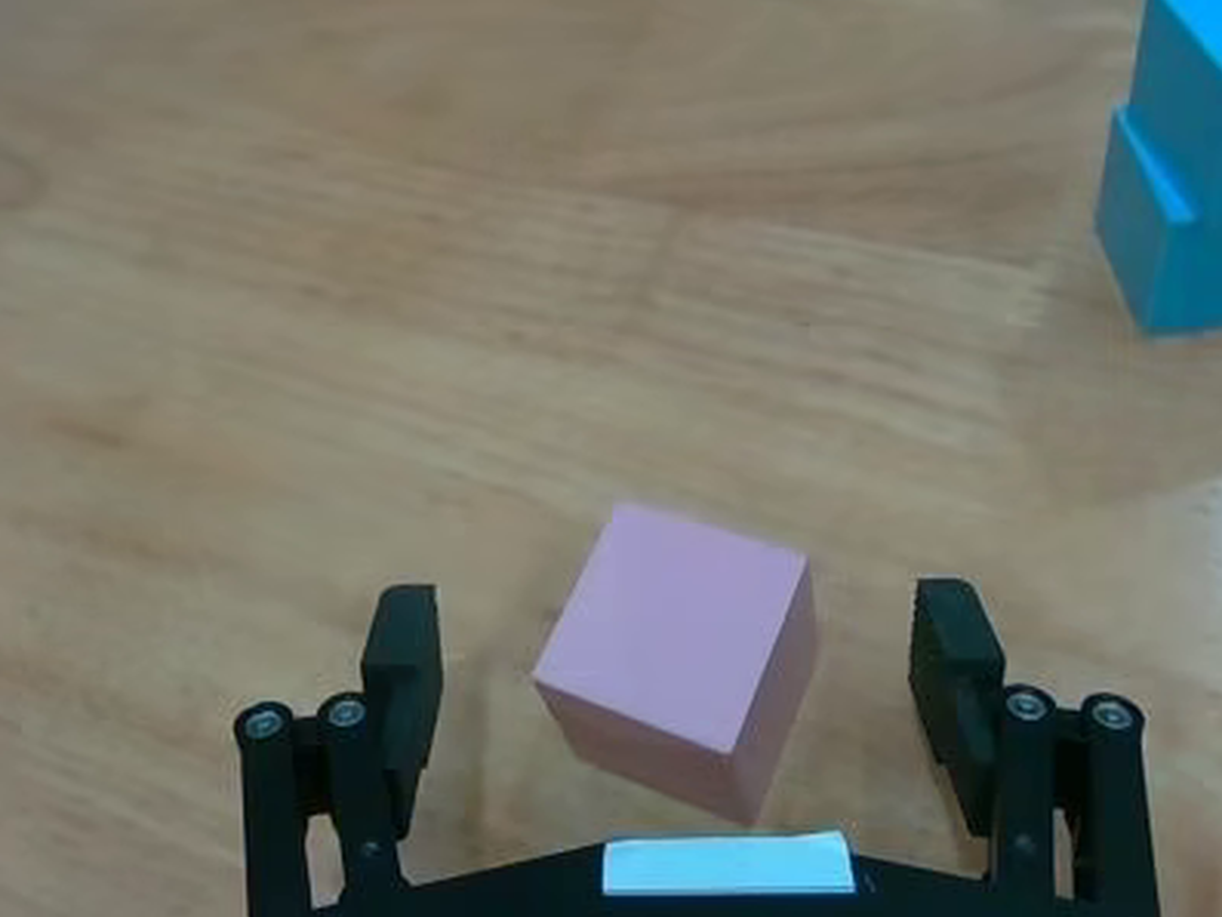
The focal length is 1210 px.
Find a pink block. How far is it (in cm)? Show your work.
Position in the image: (684, 638)
Edge pixels: (633, 776), (730, 533)
Span in the image = √((730 − 633)² + (776 − 533)²) = 262 px
Physical span ≈ 3.9 cm
Distance = focal length × physical span ÷ span in the image = 1210 × 3.9 ÷ 262 = 18.0 cm
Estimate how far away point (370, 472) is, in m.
0.232
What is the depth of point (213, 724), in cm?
20.2
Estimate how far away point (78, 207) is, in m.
0.304
